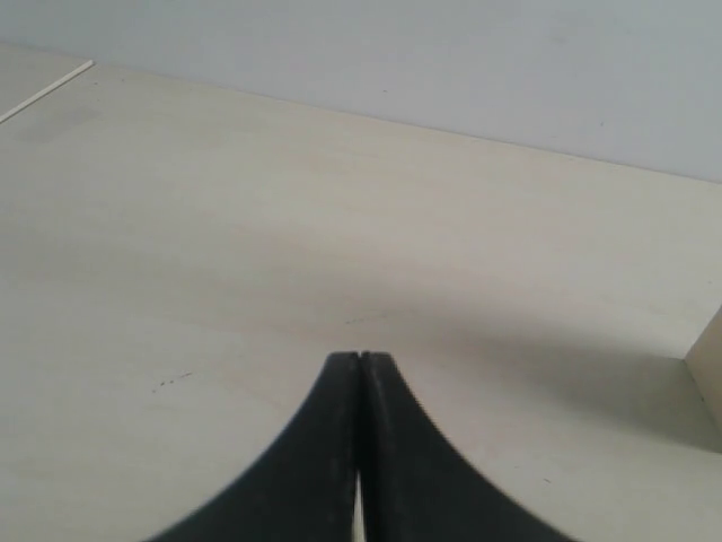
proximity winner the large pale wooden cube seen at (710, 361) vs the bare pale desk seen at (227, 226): The large pale wooden cube.
